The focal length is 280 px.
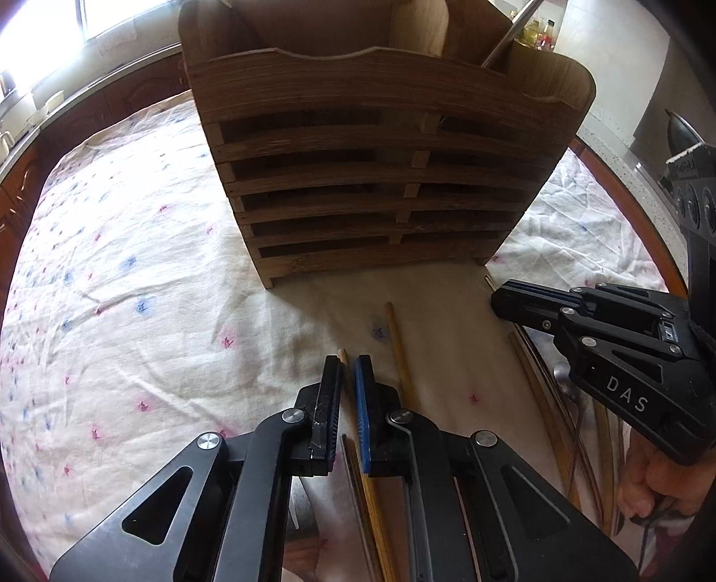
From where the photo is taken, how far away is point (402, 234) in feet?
0.413

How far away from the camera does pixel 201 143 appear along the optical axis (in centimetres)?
21.6

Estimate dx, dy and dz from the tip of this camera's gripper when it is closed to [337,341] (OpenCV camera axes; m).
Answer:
(-0.003, -0.012, 0.002)

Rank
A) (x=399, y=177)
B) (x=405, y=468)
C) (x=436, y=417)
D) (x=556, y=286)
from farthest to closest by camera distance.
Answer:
(x=556, y=286), (x=436, y=417), (x=399, y=177), (x=405, y=468)

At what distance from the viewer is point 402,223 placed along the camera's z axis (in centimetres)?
11.9

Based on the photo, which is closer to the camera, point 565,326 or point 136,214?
point 565,326

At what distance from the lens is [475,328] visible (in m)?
0.140

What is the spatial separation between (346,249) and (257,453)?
0.315ft

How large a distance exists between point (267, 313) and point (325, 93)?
106mm

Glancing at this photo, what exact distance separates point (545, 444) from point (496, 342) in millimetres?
71

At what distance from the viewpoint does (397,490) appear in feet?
0.326

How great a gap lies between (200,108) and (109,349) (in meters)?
0.145

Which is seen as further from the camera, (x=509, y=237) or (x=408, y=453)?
(x=509, y=237)

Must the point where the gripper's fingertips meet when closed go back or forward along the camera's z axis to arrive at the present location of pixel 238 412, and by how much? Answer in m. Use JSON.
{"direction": "back", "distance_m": 0.018}

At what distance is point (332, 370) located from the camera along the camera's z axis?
108 millimetres

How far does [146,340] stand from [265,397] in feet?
0.253

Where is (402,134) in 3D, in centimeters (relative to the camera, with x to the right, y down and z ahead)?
(1.9, -5.2, 7.8)

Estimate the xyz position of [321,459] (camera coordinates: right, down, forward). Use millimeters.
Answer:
(-6, 44, 64)

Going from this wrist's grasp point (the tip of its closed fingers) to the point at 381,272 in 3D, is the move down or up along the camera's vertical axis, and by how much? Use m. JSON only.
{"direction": "up", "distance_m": 0.047}

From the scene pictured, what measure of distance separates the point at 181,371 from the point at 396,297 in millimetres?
120

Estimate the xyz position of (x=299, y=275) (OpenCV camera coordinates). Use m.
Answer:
(-0.024, -0.010, 0.149)

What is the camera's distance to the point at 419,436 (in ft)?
0.226

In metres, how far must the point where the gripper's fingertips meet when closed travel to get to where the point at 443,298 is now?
0.067

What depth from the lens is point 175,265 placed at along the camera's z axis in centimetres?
14.8

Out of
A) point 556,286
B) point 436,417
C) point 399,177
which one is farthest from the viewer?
point 556,286

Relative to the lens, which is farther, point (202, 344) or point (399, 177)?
point (202, 344)

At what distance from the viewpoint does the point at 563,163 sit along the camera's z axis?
10.18 inches
